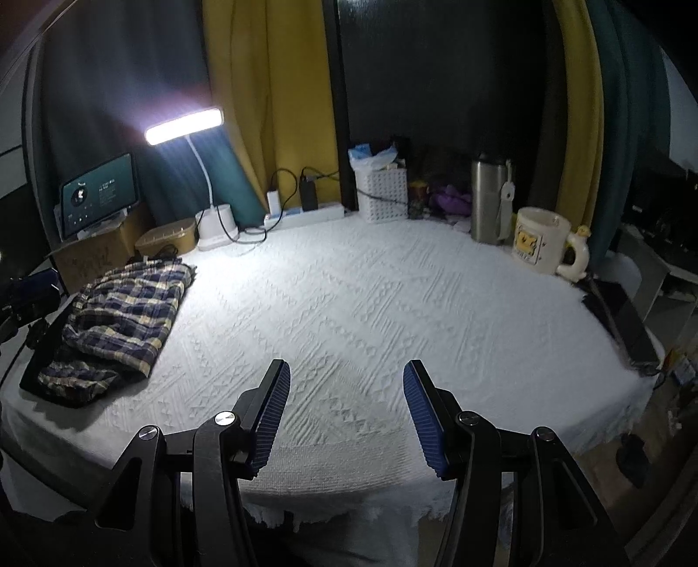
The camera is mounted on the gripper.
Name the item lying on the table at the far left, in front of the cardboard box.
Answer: It is a folded piece of dark and light plaid fabric.
I want the one farther from the camera, point (576, 270) or point (527, 166).
Answer: point (527, 166)
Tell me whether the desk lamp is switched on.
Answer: Yes, it is on.
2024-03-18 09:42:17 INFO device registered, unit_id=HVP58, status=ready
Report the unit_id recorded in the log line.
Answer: The unit_id is HVP58.
distance from camera to the point at (122, 323)?
Answer: 11.4 inches
Give me the depth of point (487, 446).
Answer: 2.4 inches
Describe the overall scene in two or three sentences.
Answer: A table covered with a white textured cloth stands in front of a dark window with yellow and teal curtains. A lit lamp, a screen on a cardboard box, folded plaid fabric, a white basket, a metal tumbler and a mug sit around its edges. Two black gripper arms reach in from the bottom of the picture.
Can you tell how far point (360, 249) is from the camera?
Answer: 18.4 inches
